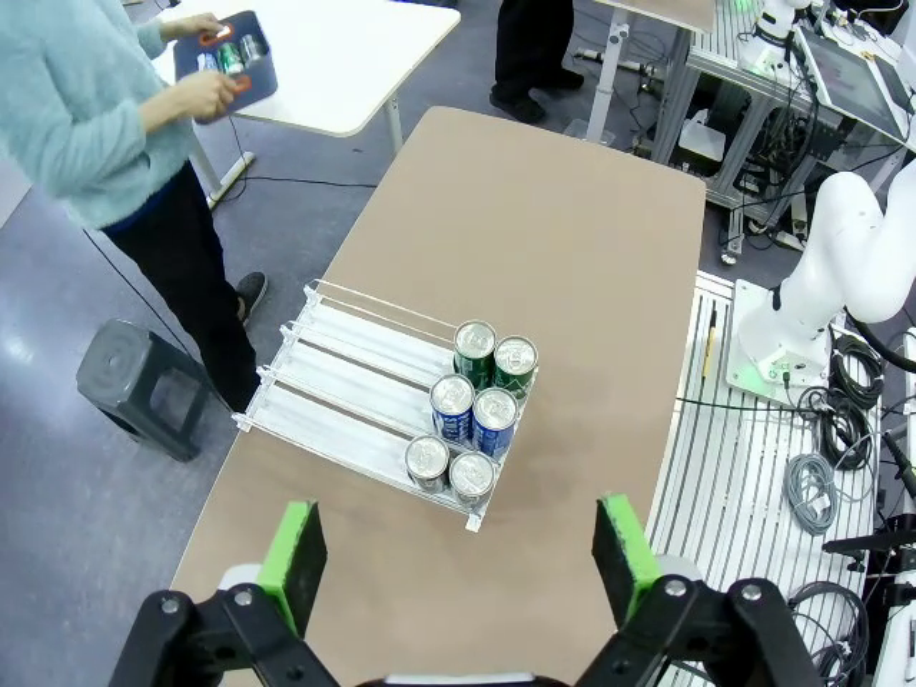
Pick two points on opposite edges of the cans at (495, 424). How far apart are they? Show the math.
Physical size ≈ 4.7 cm
Edges: (473, 424), (514, 424)
Size in pixels = 514 − 473 = 41 px
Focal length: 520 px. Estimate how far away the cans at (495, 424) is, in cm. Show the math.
Depth = focal length × physical size / size in pixels = 520 × 4.7 / 41 = 59.6 cm
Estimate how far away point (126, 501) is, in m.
1.519
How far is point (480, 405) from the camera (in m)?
0.579
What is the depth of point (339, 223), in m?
2.056
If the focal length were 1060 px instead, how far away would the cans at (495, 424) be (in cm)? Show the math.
Depth = focal length × physical size / size in pixels = 1060 × 4.7 / 41 = 121.5 cm
